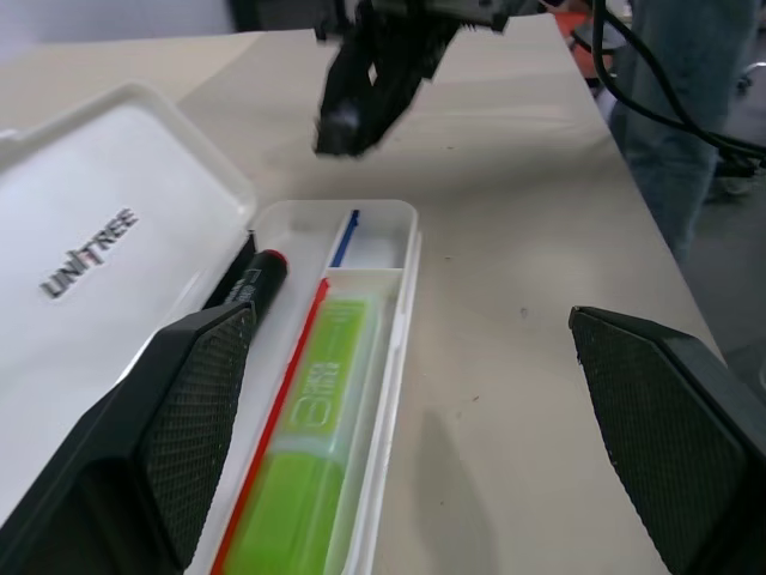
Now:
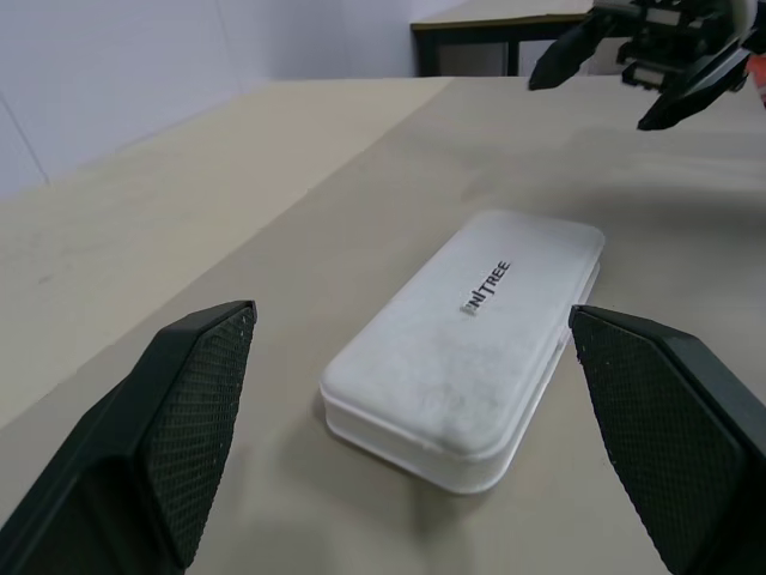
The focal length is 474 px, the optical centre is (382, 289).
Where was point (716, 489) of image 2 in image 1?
on the gripper
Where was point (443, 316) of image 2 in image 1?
hidden
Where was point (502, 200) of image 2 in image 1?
[310, 171]
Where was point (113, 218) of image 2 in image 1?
out of view
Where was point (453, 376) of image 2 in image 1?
hidden
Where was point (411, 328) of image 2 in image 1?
hidden
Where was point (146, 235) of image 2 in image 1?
out of view
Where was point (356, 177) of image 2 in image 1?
hidden
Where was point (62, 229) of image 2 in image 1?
out of view
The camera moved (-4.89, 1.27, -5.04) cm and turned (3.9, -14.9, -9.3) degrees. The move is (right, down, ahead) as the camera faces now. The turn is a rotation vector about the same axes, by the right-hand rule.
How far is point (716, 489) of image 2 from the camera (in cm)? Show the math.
Same point in image 1: it moves with the camera, so can't triangulate
Depth ~ 6.1 cm
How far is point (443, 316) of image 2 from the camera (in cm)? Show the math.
Same point in image 1: hidden, so can't triangulate
Depth ~ 23.0 cm
